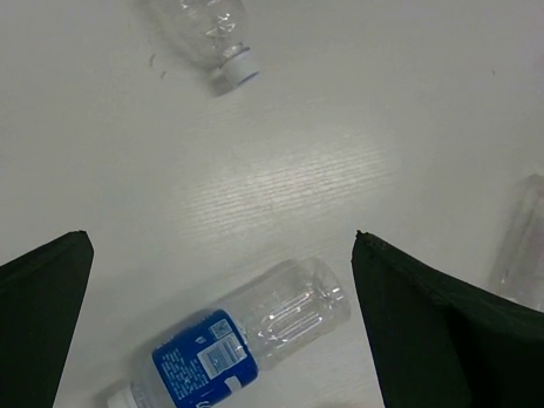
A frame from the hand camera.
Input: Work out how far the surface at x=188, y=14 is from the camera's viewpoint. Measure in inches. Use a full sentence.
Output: The camera is separated from the surface at x=188, y=14 by 16.9in.
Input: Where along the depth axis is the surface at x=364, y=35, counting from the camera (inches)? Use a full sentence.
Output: Looking through the camera, the surface at x=364, y=35 is about 19.1in away.
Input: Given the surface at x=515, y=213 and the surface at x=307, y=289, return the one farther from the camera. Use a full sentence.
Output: Between the surface at x=515, y=213 and the surface at x=307, y=289, the greater distance from the camera belongs to the surface at x=515, y=213.
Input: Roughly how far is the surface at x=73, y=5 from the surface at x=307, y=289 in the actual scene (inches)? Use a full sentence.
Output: From the surface at x=73, y=5 to the surface at x=307, y=289 it is 13.1in.
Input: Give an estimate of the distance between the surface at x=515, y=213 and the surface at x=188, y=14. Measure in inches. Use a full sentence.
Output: A string stretched from the surface at x=515, y=213 to the surface at x=188, y=14 would measure 16.1in.
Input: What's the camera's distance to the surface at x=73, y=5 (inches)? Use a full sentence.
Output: The surface at x=73, y=5 sits 15.7in from the camera.
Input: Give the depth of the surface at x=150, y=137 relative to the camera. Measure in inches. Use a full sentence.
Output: The distance from the camera to the surface at x=150, y=137 is 16.2in.
